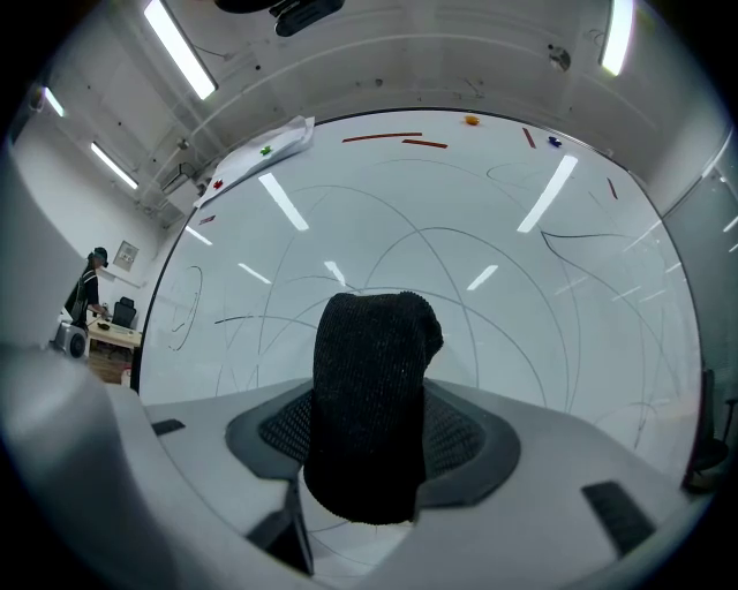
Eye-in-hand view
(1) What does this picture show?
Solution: A gripper holds a black fabric-like object in front of a large whiteboard with marker lines on it, in a brightly lit room with a person in the background.
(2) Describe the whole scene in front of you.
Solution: A black, ribbed, fabric-like object is held in the gripper in front of a large whiteboard with faint curved marker lines. Small coloured magnets and red strips are on the upper part of the board, along with a white sheet at the top left. To the left, a person in dark clothes and a cap stands near a desk, and bright strip lights hang from the ceiling.
(3) From the camera's point of view, is the board at pixel (483, 206) or the point at (483, 333) farther away?
Solution: the board at pixel (483, 206)
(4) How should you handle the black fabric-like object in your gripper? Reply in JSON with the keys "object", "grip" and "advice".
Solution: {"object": "black ribbed fabric-like object", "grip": "firm but gentle", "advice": "Hold it steadily so it does not slip, and avoid squeezing it more than needed."}
(5) Say whether the point at pixel (373, 379) is located less than 10 cm from the camera that shot this.
Solution: yep
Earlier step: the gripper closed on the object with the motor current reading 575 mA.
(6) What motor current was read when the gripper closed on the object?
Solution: 575 mA
